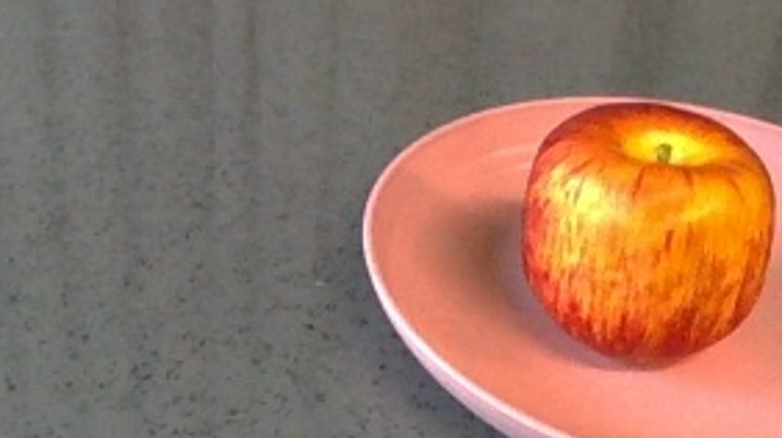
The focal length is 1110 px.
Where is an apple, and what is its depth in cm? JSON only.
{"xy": [647, 200], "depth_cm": 29.2}
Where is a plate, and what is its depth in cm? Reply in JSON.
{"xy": [758, 422], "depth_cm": 30.8}
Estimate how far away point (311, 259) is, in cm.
38.1
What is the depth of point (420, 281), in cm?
34.7
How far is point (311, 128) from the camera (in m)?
0.46
